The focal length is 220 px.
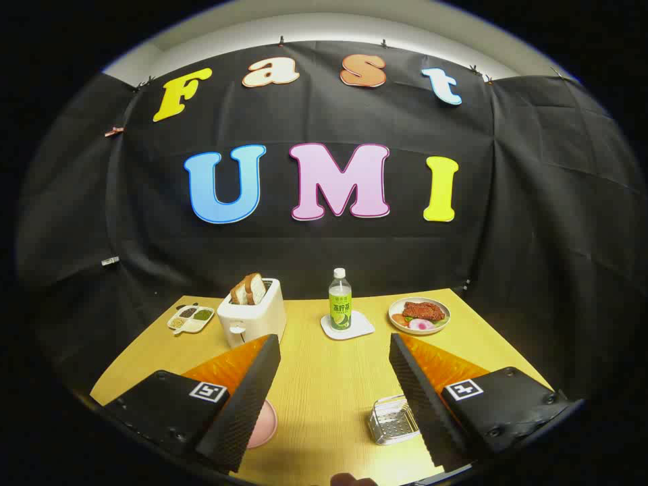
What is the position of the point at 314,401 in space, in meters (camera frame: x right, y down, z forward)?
(-0.026, 0.366, 0.338)

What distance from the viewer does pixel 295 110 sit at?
64.3 centimetres

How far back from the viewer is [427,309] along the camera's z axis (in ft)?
1.931

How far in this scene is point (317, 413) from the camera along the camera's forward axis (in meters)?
0.303

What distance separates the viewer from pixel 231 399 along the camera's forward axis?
0.063m

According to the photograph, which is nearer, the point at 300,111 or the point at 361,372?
the point at 361,372

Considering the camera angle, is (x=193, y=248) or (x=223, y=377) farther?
(x=193, y=248)

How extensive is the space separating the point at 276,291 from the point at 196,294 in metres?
0.550

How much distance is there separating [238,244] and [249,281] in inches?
11.91

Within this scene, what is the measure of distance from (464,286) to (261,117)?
1165 millimetres

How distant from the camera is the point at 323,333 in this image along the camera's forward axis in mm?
589

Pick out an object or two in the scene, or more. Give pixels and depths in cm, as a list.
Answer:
- white coaster [359, 329]: 58.1 cm
- worktop [325, 378]: 40.8 cm

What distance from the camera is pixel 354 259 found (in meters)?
0.805

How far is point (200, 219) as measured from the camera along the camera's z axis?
2.497 feet

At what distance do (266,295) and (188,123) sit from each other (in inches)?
32.63

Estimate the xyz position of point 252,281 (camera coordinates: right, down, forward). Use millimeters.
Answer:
(-187, 113, 543)

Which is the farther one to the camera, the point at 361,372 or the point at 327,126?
the point at 327,126

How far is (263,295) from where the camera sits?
1.902 feet
